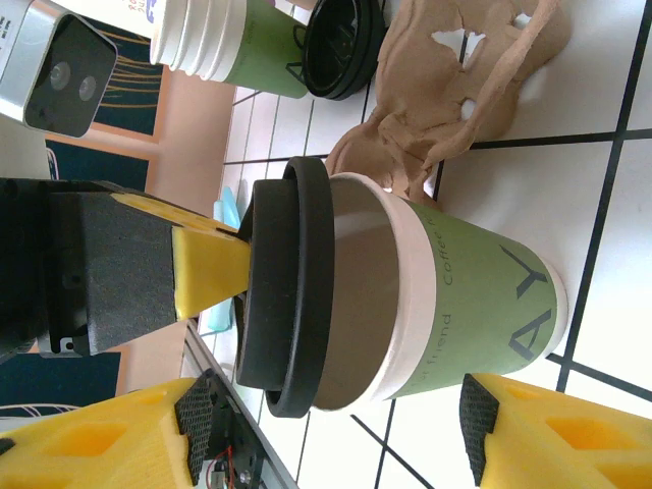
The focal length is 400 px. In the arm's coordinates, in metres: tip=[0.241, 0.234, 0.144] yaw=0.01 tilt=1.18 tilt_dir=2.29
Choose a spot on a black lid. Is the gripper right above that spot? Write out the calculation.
Black lid: pixel (344, 33)
Where the gripper would land: (618, 385)
Offset right in the picture ≈ -0.130 m
Offset up in the picture ≈ 0.279 m
Picture right, in the arm's axes = (cos(yaw), sin(yaw)) = (cos(0.01), sin(0.01)) = (1.000, 0.010)
Picture up, in the arm's axes = (-sin(yaw), cos(yaw)) = (-0.010, 1.000)
Move = offset right · picture right + offset up · picture up = -0.130 · (1.000, 0.010) + 0.279 · (-0.010, 1.000) = (-0.133, 0.278) m
New position = tip + move = (0.241, 0.234) + (-0.133, 0.278) = (0.108, 0.512) m
Length of the move = √((-0.133)² + 0.278²) = 0.308 m
Lined up (within 0.02 m)? 0.308 ≥ 0.02, so no
